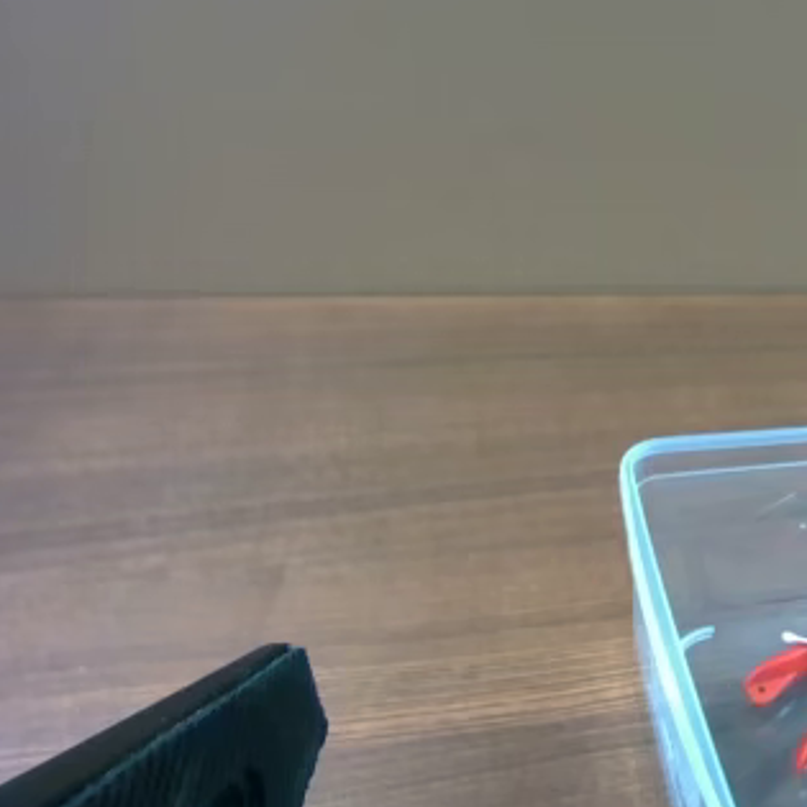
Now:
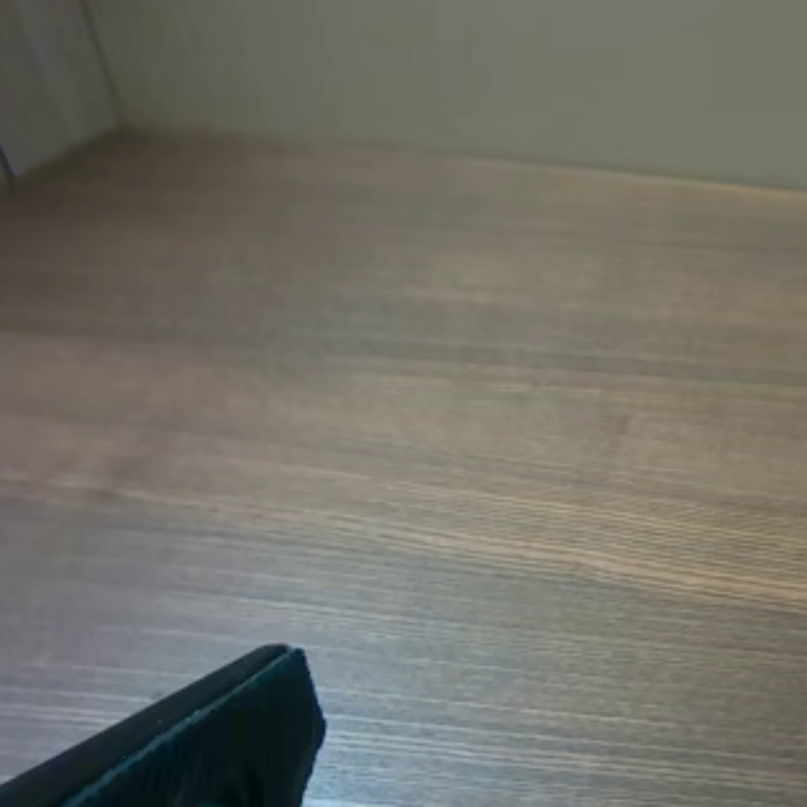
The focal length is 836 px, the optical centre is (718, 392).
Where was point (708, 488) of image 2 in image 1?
[373, 625]
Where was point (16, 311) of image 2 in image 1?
out of view
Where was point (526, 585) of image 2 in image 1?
hidden
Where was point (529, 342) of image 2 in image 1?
[163, 505]
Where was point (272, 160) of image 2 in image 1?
out of view
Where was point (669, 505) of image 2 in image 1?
[333, 653]
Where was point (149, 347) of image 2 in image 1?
out of view
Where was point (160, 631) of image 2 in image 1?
out of view
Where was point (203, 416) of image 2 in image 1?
out of view
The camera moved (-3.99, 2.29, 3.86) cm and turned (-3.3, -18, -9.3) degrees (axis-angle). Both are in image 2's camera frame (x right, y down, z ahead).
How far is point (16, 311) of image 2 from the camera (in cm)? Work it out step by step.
Match in image 1: out of view, so can't triangulate
Estimated depth ≈ 43.7 cm
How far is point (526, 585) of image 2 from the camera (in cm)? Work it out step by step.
Match in image 1: hidden, so can't triangulate
Estimated depth ≈ 31.7 cm
